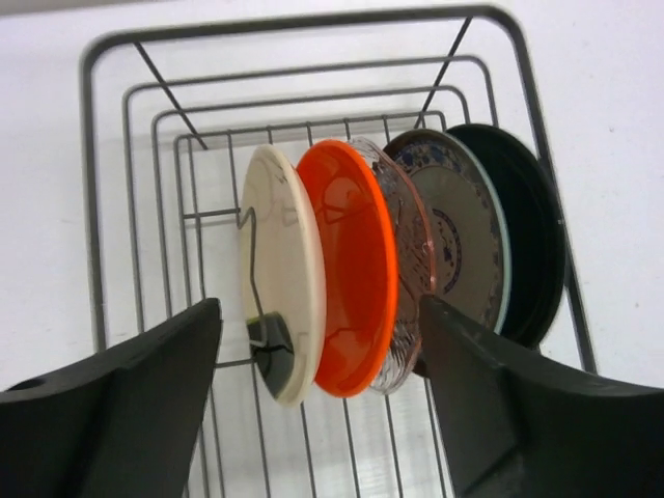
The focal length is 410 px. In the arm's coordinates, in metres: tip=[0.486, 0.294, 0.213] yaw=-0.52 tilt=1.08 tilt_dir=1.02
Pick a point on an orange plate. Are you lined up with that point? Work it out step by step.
Orange plate: at (342, 187)
Going straight down, the gripper lands at: (319, 310)
Offset right in the picture ≈ 0.013 m
Offset up in the picture ≈ 0.067 m
Picture right, in the arm's axes = (cos(yaw), sin(yaw)) = (cos(-0.52), sin(-0.52)) = (0.868, -0.497)
Picture up, in the arm's axes = (-sin(yaw), cos(yaw)) = (0.497, 0.868)
Move = offset right · picture right + offset up · picture up = 0.013 · (0.868, -0.497) + 0.067 · (0.497, 0.868) = (0.045, 0.052) m
Goal = tip + move = (0.486, 0.294) + (0.045, 0.052) = (0.531, 0.346) m
Length of the move = √(0.045² + 0.052²) = 0.069 m
Lined up (within 0.02 m)? 0.069 ≥ 0.02, so no
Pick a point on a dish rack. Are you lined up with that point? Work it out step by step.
Dish rack: at (349, 92)
Going straight down, the gripper lands at: (319, 310)
Offset right in the picture ≈ 0.027 m
Offset up in the picture ≈ 0.189 m
Picture right, in the arm's axes = (cos(yaw), sin(yaw)) = (cos(-0.52), sin(-0.52)) = (0.868, -0.497)
Picture up, in the arm's axes = (-sin(yaw), cos(yaw)) = (0.497, 0.868)
Move = offset right · picture right + offset up · picture up = 0.027 · (0.868, -0.497) + 0.189 · (0.497, 0.868) = (0.117, 0.151) m
Goal = tip + move = (0.486, 0.294) + (0.117, 0.151) = (0.603, 0.445) m
Length of the move = √(0.117² + 0.151²) = 0.191 m
Lined up (within 0.02 m)? 0.191 ≥ 0.02, so no
